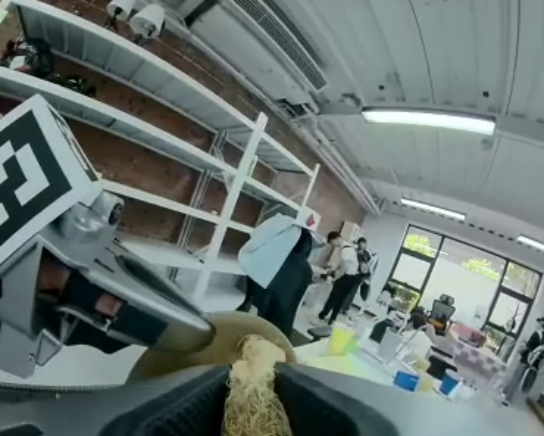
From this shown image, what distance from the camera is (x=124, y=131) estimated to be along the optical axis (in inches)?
61.22

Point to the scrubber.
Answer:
[255, 413]

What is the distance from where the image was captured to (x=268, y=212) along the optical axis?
2.911 metres

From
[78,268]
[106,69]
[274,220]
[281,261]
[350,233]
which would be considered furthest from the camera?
[350,233]

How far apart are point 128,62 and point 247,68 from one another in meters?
1.254

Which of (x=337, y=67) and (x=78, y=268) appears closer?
(x=78, y=268)

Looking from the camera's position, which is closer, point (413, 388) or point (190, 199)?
point (413, 388)

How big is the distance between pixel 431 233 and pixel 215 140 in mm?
4927

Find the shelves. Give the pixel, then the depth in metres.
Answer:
(155,131), 1.324 metres

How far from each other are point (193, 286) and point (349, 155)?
3475mm

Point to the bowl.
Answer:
[203,345]

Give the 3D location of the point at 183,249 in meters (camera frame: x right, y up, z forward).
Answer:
(-0.892, -0.303, 2.098)

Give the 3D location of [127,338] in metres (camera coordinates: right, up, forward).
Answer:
(-0.087, -0.070, 0.104)

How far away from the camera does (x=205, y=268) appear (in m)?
1.808

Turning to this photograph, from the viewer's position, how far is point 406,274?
4.641m

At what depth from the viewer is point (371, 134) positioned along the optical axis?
10.141 ft

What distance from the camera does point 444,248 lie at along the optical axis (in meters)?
4.315

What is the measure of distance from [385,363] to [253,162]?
2049 mm

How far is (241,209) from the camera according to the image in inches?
108.65

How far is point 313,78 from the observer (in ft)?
6.782
